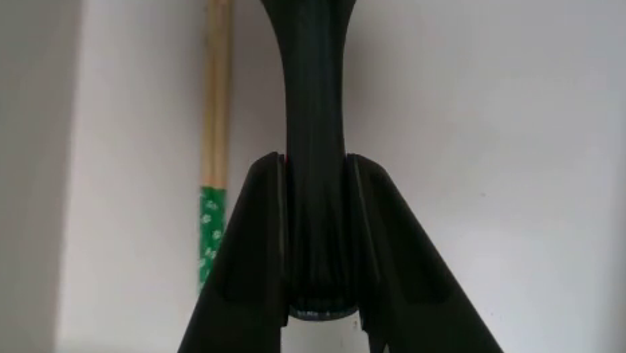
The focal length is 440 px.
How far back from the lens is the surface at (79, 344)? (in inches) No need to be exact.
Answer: 10 inches
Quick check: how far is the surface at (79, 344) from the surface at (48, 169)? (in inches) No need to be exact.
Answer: 4 inches
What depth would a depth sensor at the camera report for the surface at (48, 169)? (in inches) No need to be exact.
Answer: 9 inches
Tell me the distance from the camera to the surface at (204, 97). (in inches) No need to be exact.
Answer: 9 inches
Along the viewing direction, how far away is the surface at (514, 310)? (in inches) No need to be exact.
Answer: 9 inches
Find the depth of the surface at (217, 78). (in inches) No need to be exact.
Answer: 9 inches
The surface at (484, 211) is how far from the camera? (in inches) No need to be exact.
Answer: 9 inches
